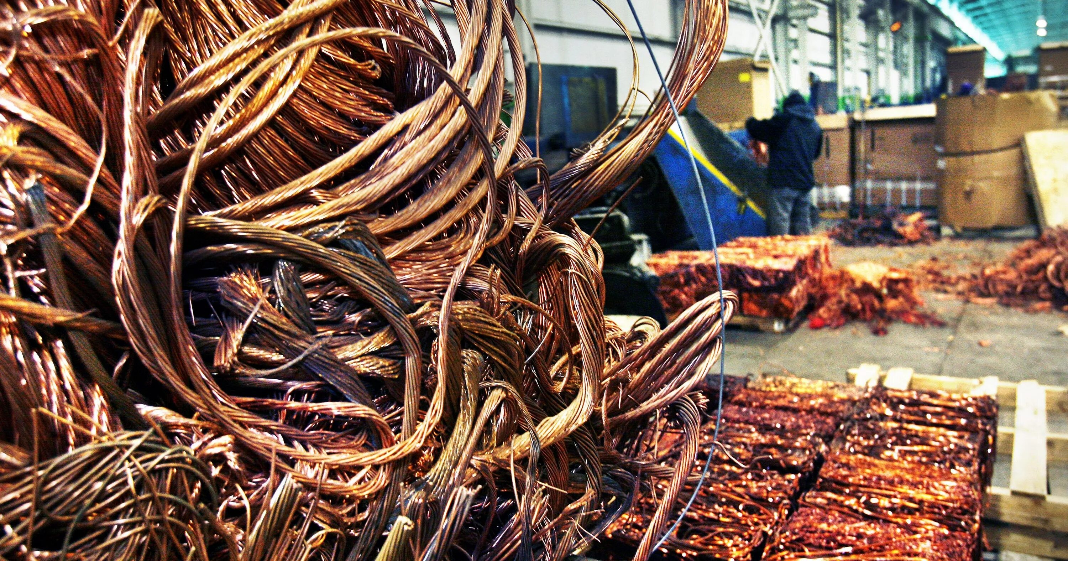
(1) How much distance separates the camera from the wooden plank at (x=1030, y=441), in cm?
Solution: 489
